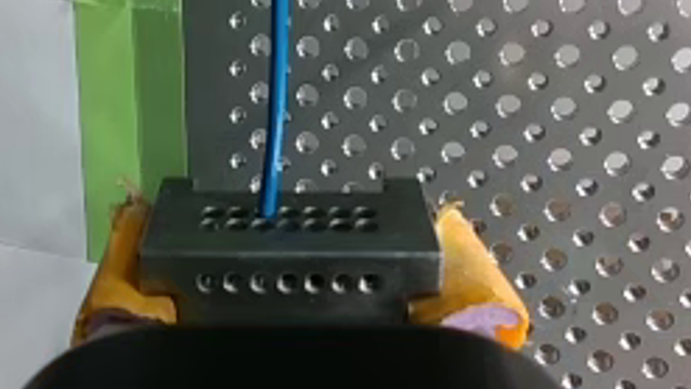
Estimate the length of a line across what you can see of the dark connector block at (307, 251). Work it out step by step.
Actual size ≈ 4.2 cm
Edges: (141, 251), (437, 251)
Apparent size = 437 - 141 = 296 px
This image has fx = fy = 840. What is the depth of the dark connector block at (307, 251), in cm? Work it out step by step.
Depth = focal length × actual size / apparent size = 840 × 4.2 / 296 = 11.9 cm
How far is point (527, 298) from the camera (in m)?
0.338
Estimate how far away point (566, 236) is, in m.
0.329
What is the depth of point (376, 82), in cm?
33.8
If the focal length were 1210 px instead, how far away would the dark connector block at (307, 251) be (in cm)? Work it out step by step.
Depth = focal length × actual size / apparent size = 1210 × 4.2 / 296 = 17.2 cm
